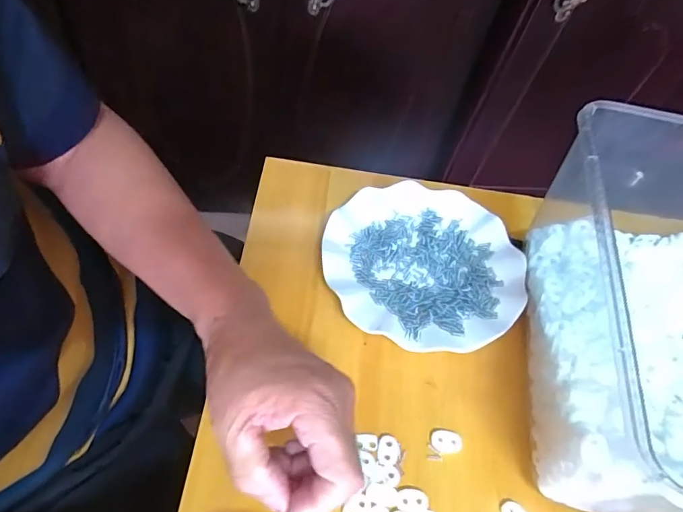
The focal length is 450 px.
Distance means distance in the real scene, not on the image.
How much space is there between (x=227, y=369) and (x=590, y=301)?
298mm

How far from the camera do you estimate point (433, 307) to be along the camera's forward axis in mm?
411

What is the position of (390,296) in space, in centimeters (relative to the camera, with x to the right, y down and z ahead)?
(4.2, 3.9, 41.5)

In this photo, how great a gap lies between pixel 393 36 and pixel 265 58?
0.710ft

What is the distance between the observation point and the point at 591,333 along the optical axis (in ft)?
1.179

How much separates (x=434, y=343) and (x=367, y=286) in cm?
7.9

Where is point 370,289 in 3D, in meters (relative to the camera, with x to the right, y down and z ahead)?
(0.023, 0.033, 0.417)

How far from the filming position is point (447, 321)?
0.403 meters

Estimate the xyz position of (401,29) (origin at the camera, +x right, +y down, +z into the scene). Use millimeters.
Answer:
(89, -362, 785)

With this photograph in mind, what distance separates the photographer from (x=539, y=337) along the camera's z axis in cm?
38.4

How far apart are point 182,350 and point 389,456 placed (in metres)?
0.241

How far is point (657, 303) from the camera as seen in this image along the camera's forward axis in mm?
422

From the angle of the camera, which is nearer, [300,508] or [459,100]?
[300,508]

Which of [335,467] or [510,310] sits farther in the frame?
[510,310]

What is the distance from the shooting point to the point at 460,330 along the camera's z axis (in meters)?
0.399

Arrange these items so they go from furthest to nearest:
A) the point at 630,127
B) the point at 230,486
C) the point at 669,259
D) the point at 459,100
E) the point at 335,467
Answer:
the point at 459,100
the point at 669,259
the point at 630,127
the point at 230,486
the point at 335,467

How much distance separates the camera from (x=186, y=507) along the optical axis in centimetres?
28.9

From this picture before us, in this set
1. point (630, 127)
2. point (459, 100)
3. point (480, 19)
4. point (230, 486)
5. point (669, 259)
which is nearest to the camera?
point (230, 486)

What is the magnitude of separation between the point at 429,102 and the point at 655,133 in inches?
19.63

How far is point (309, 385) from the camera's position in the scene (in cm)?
23.1

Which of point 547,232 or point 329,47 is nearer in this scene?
point 547,232

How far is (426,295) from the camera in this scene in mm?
421

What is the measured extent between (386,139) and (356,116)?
7.4 centimetres
